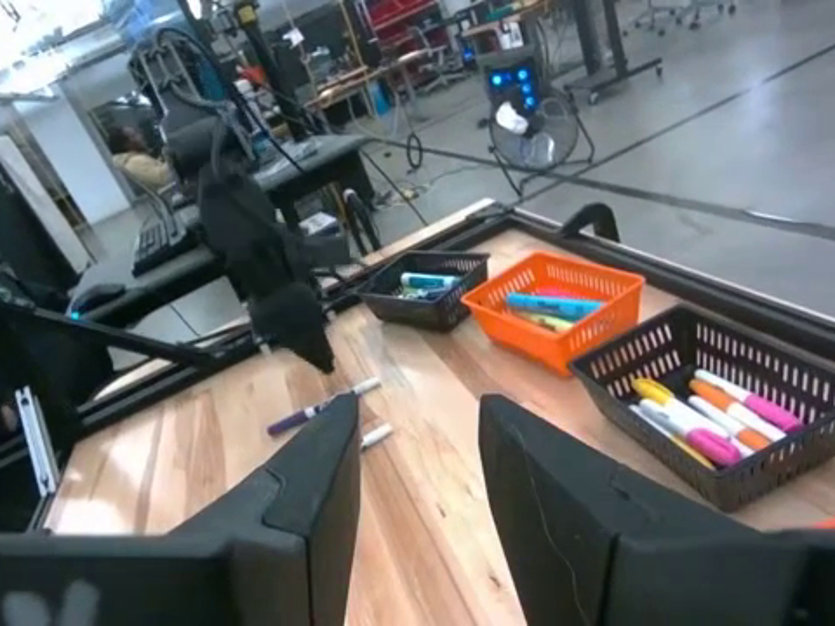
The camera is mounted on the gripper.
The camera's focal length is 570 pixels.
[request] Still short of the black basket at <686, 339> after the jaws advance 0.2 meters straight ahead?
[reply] Yes.
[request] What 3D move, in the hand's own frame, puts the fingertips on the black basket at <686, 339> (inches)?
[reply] You'd move 9.8 inches right, 4.8 inches down and 12.7 inches forward.
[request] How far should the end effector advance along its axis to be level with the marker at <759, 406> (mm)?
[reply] 246 millimeters forward.
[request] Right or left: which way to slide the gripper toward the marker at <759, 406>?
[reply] Right!
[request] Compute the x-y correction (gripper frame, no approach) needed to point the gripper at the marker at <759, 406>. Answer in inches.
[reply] To line the gripper up with the marker at <759, 406> in its own frame, it should move 10.3 inches right and 5.5 inches down.
